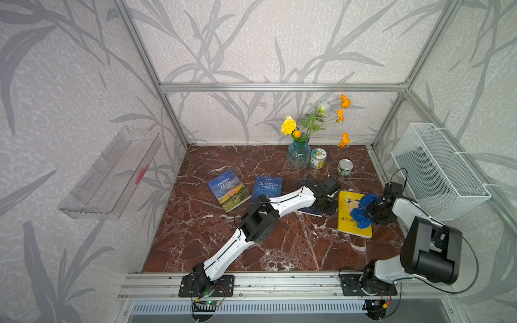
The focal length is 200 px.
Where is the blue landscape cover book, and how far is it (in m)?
(227, 188), 1.021 m
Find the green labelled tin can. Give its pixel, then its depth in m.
(318, 155), 1.067 m
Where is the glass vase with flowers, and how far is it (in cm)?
(299, 152), 104.6 cm
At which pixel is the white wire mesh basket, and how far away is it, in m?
(416, 153), 0.946 m
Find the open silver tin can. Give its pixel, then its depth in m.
(346, 166), 1.058 m
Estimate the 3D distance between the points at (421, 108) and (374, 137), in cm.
38.0
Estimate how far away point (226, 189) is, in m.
1.02
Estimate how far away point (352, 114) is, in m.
1.12
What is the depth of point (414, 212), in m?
0.54
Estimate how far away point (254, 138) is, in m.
1.24
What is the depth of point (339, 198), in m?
0.98
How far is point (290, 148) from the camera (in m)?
1.06
